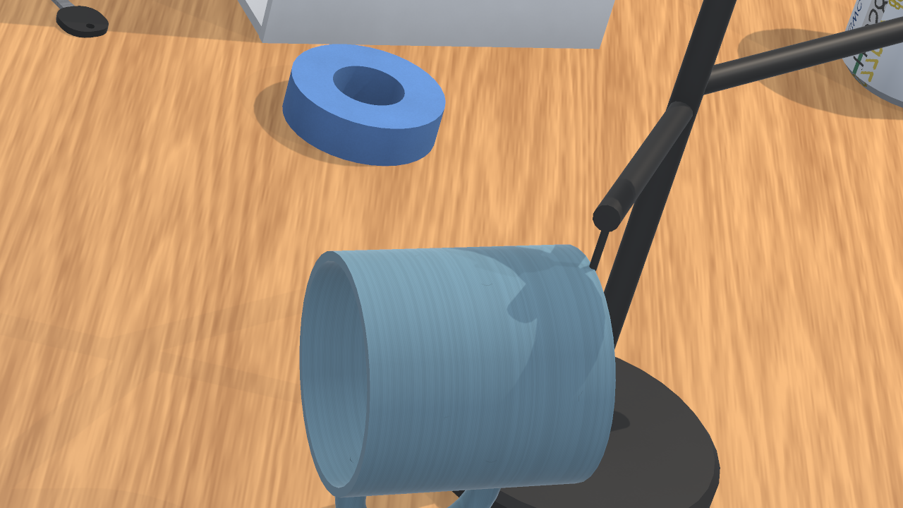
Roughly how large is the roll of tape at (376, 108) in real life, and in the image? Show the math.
True size ~ 6.7 cm
Edges: (287, 86), (439, 124)
Size in the image = sqrt((439 - 287)**2 + (124 - 86)**2) = 157 px
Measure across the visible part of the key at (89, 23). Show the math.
True size ~ 2.3 cm
Edges: (57, 13), (107, 30)
Size in the image = sqrt((107 - 57)**2 + (30 - 13)**2) = 53 px
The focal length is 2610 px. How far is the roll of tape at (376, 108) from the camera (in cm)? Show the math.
Depth = focal length * true size / size in the image = 2610 * 6.7 / 157 = 111.4 cm
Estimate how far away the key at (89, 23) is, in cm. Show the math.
Depth = focal length * true size / size in the image = 2610 * 2.3 / 53 = 113.3 cm
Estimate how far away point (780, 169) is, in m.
1.20
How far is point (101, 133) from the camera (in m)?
1.08
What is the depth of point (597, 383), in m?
0.79
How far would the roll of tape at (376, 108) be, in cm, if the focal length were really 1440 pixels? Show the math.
Depth = focal length * true size / size in the image = 1440 * 6.7 / 157 = 61.5 cm
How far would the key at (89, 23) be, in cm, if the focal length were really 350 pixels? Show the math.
Depth = focal length * true size / size in the image = 350 * 2.3 / 53 = 15.2 cm
